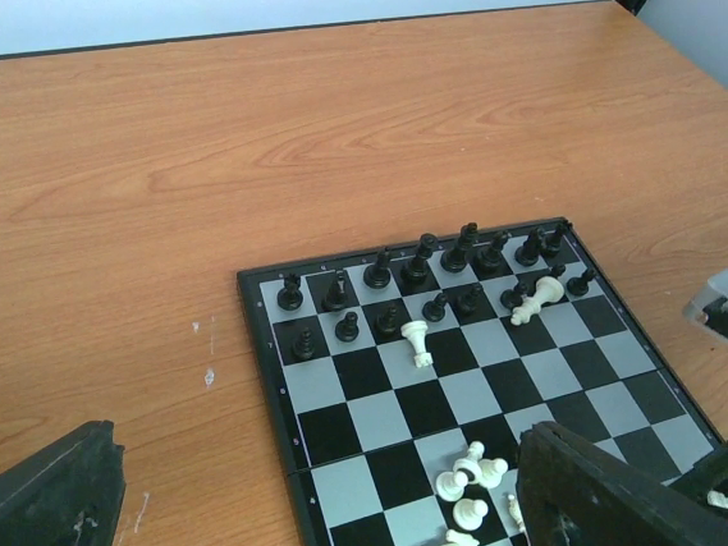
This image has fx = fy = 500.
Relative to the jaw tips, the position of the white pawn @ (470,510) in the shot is lower.
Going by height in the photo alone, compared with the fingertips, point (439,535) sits lower.
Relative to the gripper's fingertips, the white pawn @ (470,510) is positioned 8.0 centimeters to the right, 15.5 centimeters down and 11.7 centimeters forward.
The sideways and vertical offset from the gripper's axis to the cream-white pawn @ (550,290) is 16.4 centimeters to the right and 8.9 centimeters down.
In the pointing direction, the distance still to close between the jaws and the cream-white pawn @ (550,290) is 24.7 centimeters.
